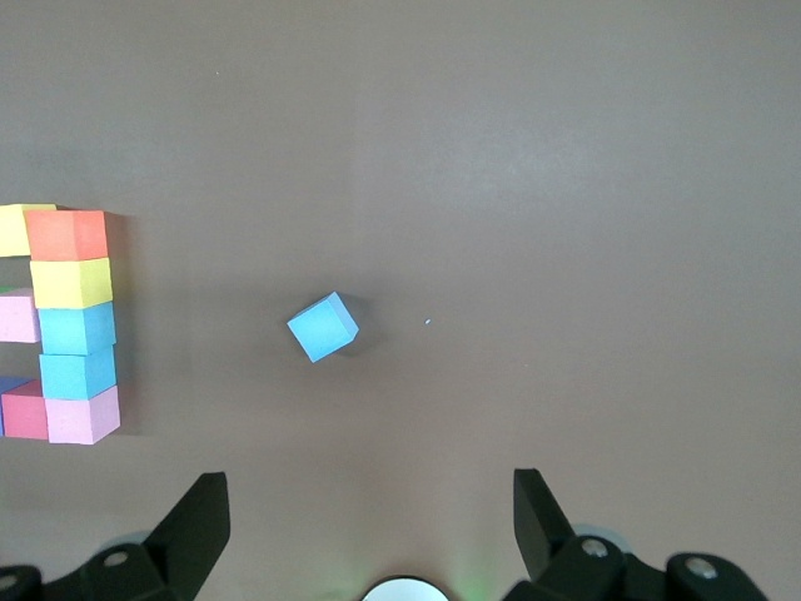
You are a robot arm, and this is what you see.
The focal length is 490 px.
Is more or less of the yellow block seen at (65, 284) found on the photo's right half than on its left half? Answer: Less.
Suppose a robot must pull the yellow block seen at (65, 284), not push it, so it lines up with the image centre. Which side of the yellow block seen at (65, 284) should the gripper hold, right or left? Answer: Right.
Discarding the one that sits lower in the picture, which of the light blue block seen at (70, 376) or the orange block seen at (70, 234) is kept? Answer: The orange block.
